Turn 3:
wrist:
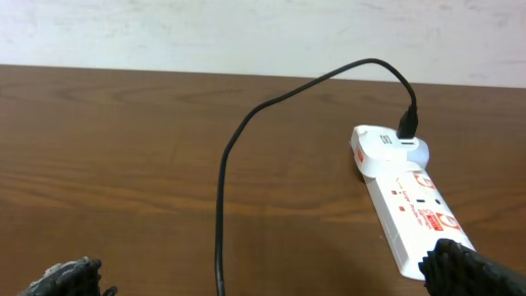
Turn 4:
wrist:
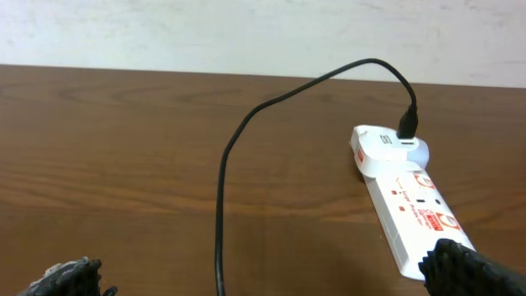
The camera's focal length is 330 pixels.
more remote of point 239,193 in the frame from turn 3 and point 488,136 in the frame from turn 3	point 488,136 in the frame from turn 3
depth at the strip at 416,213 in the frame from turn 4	29 cm
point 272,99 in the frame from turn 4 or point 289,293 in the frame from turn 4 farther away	point 272,99 in the frame from turn 4
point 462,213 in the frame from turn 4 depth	34 cm
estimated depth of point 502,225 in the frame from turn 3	33 cm
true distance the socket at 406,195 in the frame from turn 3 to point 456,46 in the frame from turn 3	39 cm
